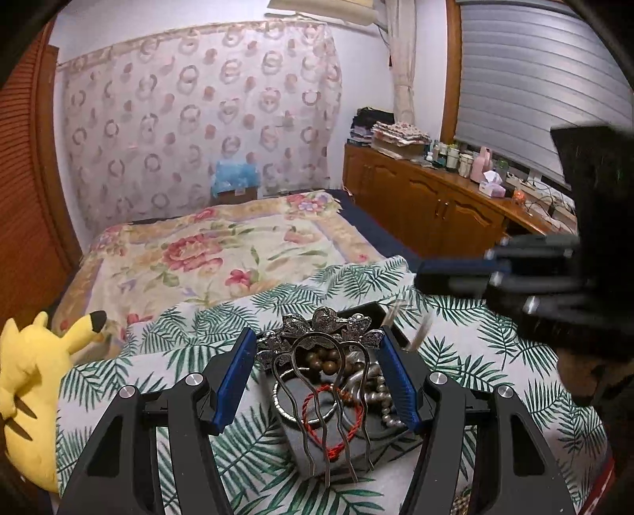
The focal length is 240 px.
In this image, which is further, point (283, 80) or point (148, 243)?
point (283, 80)

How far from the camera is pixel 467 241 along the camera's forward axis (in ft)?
3.789

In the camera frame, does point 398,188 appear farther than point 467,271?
Yes

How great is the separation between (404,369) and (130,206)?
2.138 m

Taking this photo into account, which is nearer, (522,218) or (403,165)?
(522,218)

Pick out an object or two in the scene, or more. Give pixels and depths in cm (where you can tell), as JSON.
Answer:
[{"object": "black box", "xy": [373, 307], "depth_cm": 23.9}, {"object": "wooden cabinet", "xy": [428, 206], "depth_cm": 136.6}, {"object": "red cord bracelet", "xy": [337, 420]}, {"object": "palm-leaf cloth", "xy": [178, 337], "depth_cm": 49.7}, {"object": "floral cover", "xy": [206, 254], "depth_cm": 90.4}, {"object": "silver hair comb", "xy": [329, 323], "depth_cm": 11.6}]

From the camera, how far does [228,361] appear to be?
0.089 meters

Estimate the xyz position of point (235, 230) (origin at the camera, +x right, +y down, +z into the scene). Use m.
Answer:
(-0.372, -0.176, 1.055)

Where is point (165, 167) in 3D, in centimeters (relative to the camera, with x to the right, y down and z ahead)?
(-115.4, -77.6, 147.1)

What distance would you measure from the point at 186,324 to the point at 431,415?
60.9cm

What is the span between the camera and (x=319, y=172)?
202.1cm

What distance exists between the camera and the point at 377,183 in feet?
5.816

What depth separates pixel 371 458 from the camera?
16.4cm

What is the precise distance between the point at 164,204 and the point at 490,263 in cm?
206.7

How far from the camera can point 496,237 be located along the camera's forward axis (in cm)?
97.9

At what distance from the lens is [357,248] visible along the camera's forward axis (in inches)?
38.52

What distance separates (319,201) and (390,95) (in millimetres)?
1455

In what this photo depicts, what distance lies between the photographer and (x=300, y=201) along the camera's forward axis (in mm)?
1326
